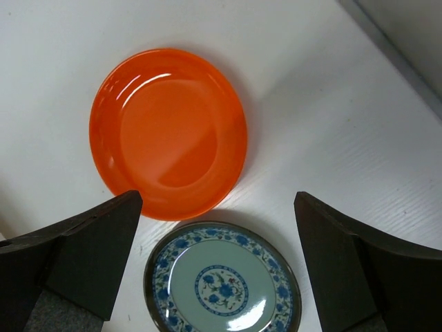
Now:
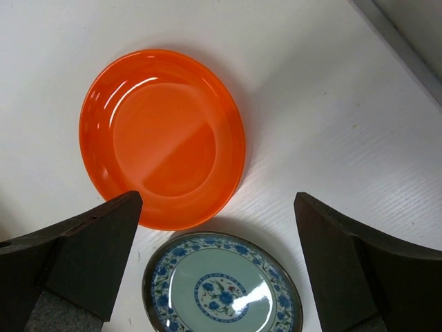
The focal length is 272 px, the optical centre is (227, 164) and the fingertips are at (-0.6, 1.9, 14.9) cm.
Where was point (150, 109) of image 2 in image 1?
[160, 103]
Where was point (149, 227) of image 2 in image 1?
[153, 217]
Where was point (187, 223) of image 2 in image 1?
[190, 212]
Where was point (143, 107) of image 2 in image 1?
[152, 101]
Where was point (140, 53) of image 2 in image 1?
[153, 51]
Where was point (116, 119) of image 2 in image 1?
[126, 111]
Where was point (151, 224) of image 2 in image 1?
[155, 215]
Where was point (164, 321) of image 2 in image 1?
[164, 315]
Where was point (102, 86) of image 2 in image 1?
[116, 80]
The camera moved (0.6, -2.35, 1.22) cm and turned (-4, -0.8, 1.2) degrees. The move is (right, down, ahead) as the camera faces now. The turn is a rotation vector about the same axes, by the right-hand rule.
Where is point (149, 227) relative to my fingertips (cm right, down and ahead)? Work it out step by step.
Match in image 1: (153, 217)
Lens distortion: small
With the camera's turn undone = (153, 217) rotated by (4, 0.8, -1.2) degrees = (159, 199)
Disparity in y = 199 − 227 = -28 px
Pixels from centre = 199 − 164 = 35 px
Depth = (focal length × move down − pixels from centre × move ahead) / disparity = (272 × (-2.35) − 35 × 1.22) / (-28) = (-639.2 − 42.7) / (-28) = -681.9 / (-28) = 24.4 cm
Right of the camera = (x − centre x) × depth / focal length = (149 − 227) × 24.4 / 272 = -7.0 cm
Down from the camera = (y − centre y) × depth / focal length = (227 − 164) × 24.4 / 272 = 5.7 cm
Offset = (right, down, depth) − fingertips = (-7.0, 5.7, 24.4) − (-0.6, 1.9, 14.9) = (-6.4, 3.8, 9.5) cm
Between the fingers? no
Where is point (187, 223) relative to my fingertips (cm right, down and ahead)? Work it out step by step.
Match in image 1: (190, 212)
Lens distortion: small
With the camera's turn undone = (190, 212) rotated by (4, 0.8, -1.2) degrees = (195, 193)
Disparity in y = 193 − 223 = -30 px
Pixels from centre = 193 − 164 = 29 px
Depth = (focal length × move down − pixels from centre × move ahead) / disparity = (272 × (-2.35) − 29 × 1.22) / (-30) = (-639.2 − 35.38) / (-30) = -674.58 / (-30) = 22.5 cm
Right of the camera = (x − centre x) × depth / focal length = (187 − 227) × 22.5 / 272 = -3.3 cm
Down from the camera = (y − centre y) × depth / focal length = (223 − 164) × 22.5 / 272 = 4.9 cm
Offset = (right, down, depth) − fingertips = (-3.3, 4.9, 22.5) − (-0.6, 1.9, 14.9) = (-2.7, 3.0, 7.6) cm
Between the fingers? no
